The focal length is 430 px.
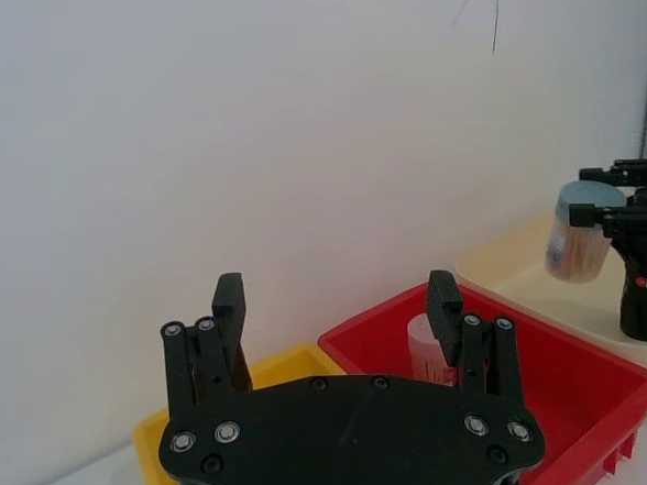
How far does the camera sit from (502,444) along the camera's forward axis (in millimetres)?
97

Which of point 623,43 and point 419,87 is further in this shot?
point 623,43

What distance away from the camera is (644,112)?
743 millimetres

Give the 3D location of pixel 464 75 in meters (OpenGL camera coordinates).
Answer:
(0.174, 0.206, -0.528)

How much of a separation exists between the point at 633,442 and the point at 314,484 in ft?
1.257

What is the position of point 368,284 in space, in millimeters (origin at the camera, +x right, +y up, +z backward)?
(56, -52, -542)

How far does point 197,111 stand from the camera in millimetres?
386

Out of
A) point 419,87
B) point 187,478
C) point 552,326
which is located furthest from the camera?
point 419,87

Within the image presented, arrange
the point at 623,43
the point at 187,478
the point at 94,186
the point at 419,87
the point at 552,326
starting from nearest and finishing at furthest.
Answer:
the point at 187,478
the point at 94,186
the point at 552,326
the point at 419,87
the point at 623,43

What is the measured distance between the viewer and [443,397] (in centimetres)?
10.9

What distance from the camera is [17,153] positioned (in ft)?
1.069

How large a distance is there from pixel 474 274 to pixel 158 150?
1.360 feet

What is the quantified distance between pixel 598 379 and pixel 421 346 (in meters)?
0.157

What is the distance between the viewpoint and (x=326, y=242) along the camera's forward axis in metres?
0.493

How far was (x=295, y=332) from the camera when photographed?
19.72 inches

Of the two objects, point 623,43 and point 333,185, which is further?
point 623,43

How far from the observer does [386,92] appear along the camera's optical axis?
481mm

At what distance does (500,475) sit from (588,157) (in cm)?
75.7

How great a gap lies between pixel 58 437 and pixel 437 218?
0.488 metres

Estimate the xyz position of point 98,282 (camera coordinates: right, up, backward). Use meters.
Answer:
(-0.198, -0.035, -0.382)

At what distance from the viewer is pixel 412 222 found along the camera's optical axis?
1.822ft

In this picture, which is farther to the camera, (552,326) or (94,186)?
(552,326)

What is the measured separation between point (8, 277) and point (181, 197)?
0.151 m
